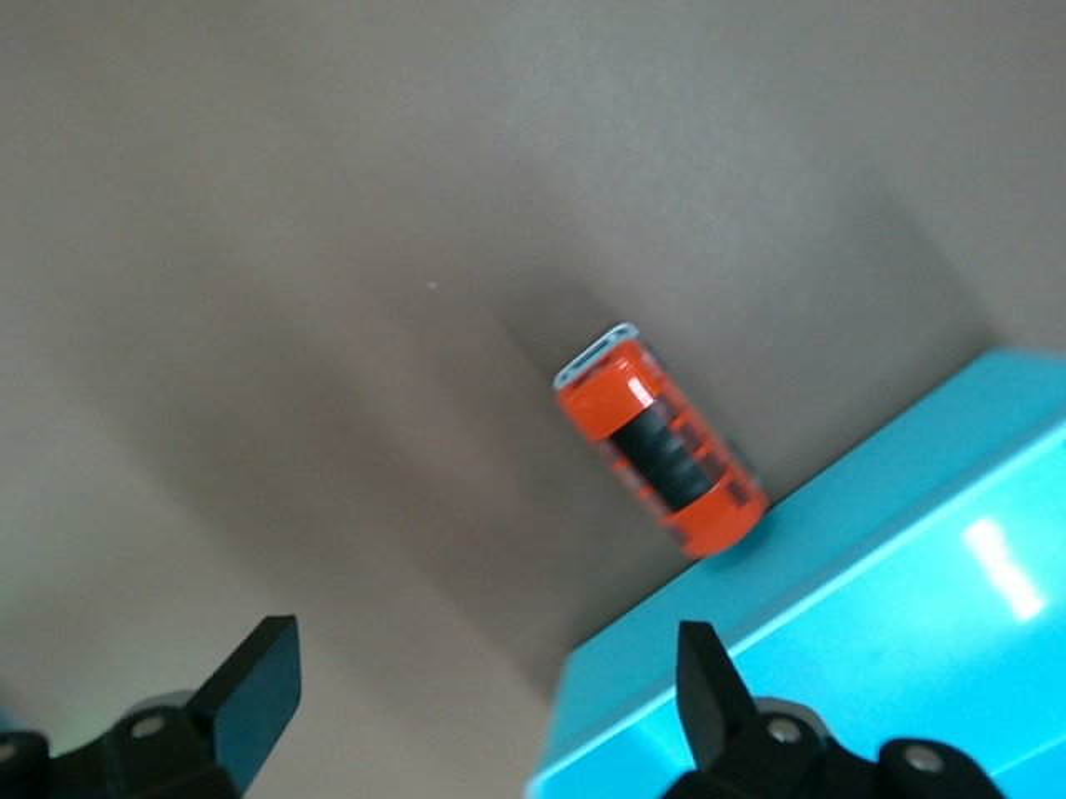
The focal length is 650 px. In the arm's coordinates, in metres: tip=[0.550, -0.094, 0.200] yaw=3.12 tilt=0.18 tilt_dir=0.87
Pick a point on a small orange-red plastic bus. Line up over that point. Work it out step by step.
Small orange-red plastic bus: at (617, 392)
Where the gripper would land: (555, 417)
Offset right in the picture ≈ 0.033 m
Offset up in the picture ≈ 0.030 m
Picture right, in the arm's axes = (cos(yaw), sin(yaw)) = (cos(3.12), sin(3.12)) = (-1.000, 0.022)
Picture up, in the arm's axes = (-sin(yaw), cos(yaw)) = (-0.022, -1.000)
Move = offset right × picture right + offset up × picture up = 0.033 × (-1.000, 0.022) + 0.030 × (-0.022, -1.000) = (-0.034, -0.029) m
Target = tip + move = (0.550, -0.094) + (-0.034, -0.029) = (0.516, -0.123) m
Length of the move = √((-0.034)² + (-0.029)²) = 0.045 m
Already lined up (within 0.02 m)? 0.045 ≥ 0.02, so no
